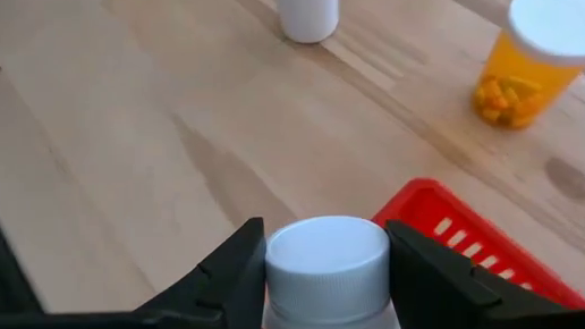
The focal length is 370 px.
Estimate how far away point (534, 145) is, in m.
0.205
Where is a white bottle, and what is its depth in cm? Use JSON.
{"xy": [330, 320], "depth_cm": 8.9}
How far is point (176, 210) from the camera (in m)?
0.215
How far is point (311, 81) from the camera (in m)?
0.242
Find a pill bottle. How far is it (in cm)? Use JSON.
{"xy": [565, 27], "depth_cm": 15.6}
